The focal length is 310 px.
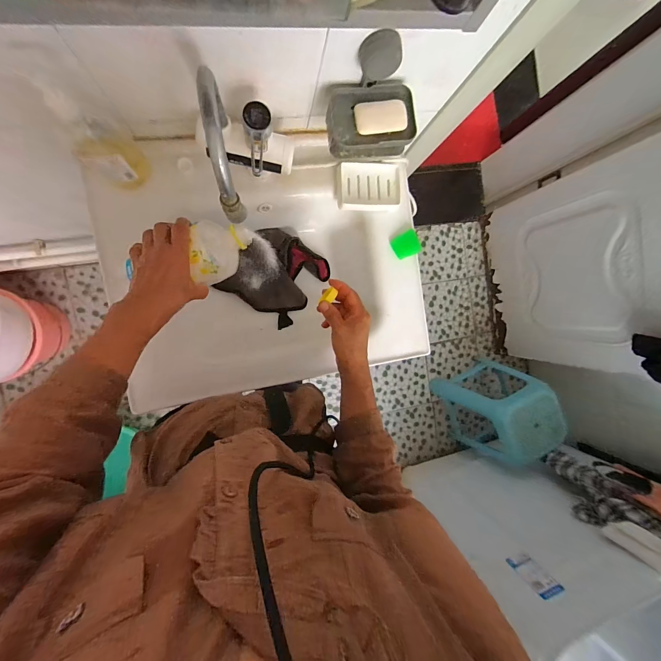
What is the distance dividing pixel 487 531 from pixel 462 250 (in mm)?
1304

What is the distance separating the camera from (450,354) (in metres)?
1.562

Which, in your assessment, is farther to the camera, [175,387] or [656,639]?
[656,639]

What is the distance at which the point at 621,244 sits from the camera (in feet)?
3.291

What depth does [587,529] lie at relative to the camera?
3.148 ft

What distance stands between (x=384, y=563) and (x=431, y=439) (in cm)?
144.3

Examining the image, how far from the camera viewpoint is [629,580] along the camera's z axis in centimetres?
83.9

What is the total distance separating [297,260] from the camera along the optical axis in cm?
70.1

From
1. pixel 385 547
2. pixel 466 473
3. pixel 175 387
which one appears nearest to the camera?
pixel 385 547

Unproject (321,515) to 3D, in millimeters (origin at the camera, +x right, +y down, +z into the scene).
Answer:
(-8, 154, 254)

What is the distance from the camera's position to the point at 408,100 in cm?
48.7

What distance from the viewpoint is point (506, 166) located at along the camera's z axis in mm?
1456

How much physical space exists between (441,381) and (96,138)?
4.981 ft

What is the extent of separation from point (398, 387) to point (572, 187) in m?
1.060

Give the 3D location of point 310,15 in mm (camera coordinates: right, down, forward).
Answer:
(-14, -228, 221)

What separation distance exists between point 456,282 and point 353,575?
1533mm

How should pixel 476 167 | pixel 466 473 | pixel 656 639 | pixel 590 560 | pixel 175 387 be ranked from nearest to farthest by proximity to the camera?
pixel 175 387 < pixel 656 639 < pixel 590 560 < pixel 466 473 < pixel 476 167

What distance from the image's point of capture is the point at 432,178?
174.9 cm

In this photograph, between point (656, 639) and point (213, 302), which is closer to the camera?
point (213, 302)

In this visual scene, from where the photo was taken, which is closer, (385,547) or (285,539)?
(285,539)

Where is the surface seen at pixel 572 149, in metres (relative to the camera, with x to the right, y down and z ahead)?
(0.928, -0.695, 1.170)

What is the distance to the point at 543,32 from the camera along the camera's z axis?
1.420 ft

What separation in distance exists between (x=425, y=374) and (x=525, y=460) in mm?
535
